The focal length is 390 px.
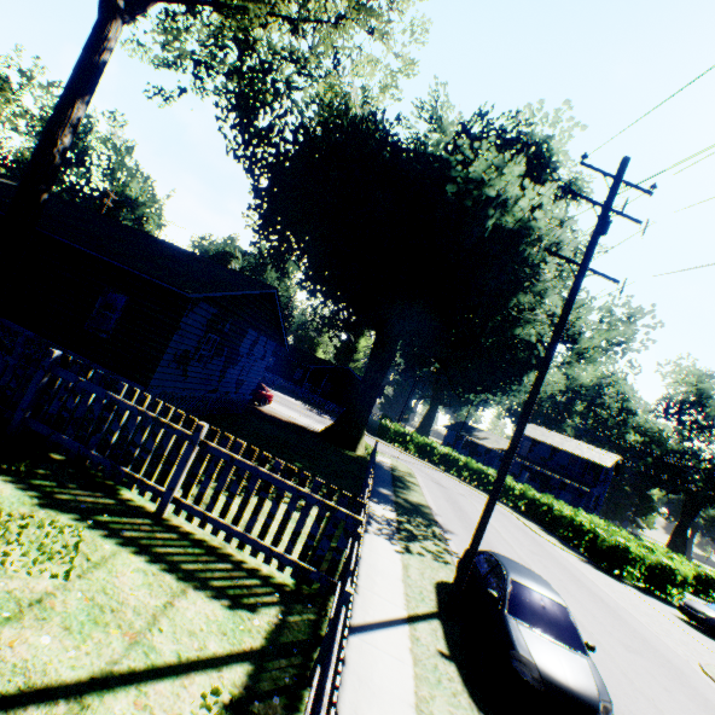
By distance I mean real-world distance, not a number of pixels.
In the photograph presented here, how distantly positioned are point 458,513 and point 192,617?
61.8 feet

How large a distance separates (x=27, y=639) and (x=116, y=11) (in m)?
15.2

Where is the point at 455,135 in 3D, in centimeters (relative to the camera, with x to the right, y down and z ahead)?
(632, -1429, 2470)

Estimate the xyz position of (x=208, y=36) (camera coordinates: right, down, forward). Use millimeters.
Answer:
(-5482, -11773, 13701)

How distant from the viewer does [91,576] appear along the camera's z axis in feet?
17.3

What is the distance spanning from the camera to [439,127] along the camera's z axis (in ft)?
90.9

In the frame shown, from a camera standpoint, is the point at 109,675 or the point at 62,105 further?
the point at 62,105

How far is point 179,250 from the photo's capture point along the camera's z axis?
17645mm

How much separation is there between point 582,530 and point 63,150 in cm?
3512

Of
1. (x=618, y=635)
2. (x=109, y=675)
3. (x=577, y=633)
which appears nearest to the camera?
(x=109, y=675)

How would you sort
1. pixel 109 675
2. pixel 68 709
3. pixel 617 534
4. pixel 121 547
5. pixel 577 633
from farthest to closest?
1. pixel 617 534
2. pixel 577 633
3. pixel 121 547
4. pixel 109 675
5. pixel 68 709

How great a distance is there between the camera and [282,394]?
4509cm

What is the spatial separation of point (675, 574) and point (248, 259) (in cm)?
6953

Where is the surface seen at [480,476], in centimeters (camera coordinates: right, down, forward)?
(1238, 1203, 3993)

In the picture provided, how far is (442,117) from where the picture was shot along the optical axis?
2916 centimetres

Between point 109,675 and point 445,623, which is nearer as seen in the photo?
point 109,675

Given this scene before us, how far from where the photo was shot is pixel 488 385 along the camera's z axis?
28.9 meters

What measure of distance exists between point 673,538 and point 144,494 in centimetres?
9996

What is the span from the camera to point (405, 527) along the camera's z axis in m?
14.1

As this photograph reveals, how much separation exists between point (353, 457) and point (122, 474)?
704 inches

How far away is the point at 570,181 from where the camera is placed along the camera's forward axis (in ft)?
87.8

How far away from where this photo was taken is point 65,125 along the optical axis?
10607mm
